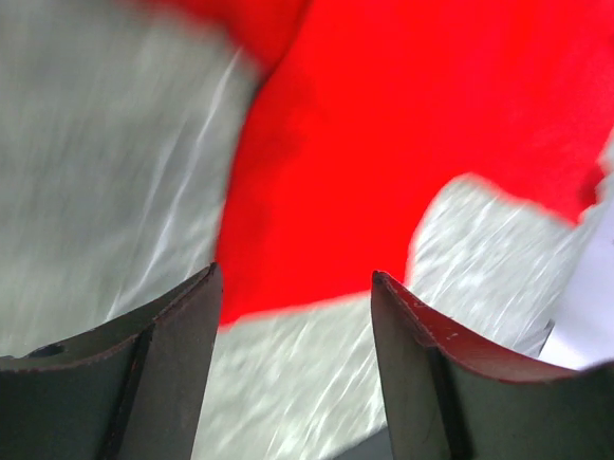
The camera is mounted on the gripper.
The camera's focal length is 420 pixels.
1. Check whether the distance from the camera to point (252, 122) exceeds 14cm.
yes
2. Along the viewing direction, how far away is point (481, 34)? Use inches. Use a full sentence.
The z-distance from the camera to point (481, 34) is 9.7in.
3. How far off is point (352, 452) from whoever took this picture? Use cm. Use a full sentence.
The z-distance from the camera to point (352, 452) is 42.3cm.
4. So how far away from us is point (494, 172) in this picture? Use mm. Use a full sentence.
Point (494, 172) has a depth from the camera of 347mm.
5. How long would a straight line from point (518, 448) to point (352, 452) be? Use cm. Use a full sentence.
The 3D distance between point (518, 448) and point (352, 452) comes to 42.5cm.
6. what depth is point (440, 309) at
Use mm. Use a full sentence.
Along the camera's viewing axis, point (440, 309) is 410mm out.
